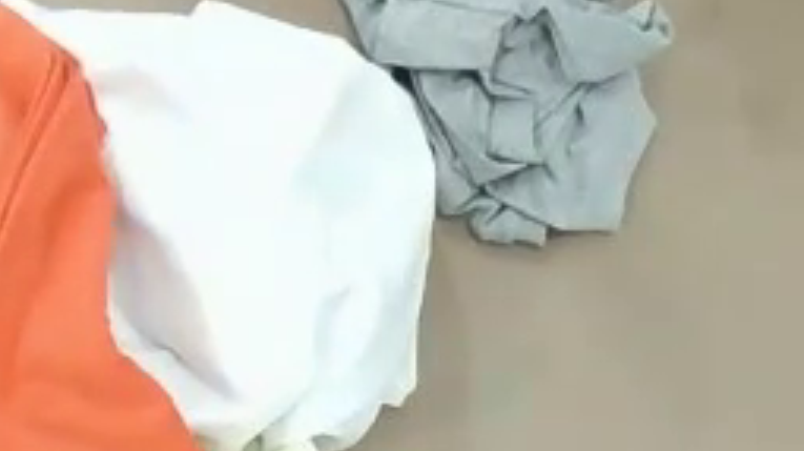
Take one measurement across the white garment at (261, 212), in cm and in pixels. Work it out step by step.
Real size ≈ 22.7 cm
Edges: (194, 10), (340, 450)
Size in pixels = √((340 - 194)² + (450 - 10)²) = 464 px
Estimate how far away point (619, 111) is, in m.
0.65
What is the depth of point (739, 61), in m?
0.68
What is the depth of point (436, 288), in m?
0.65
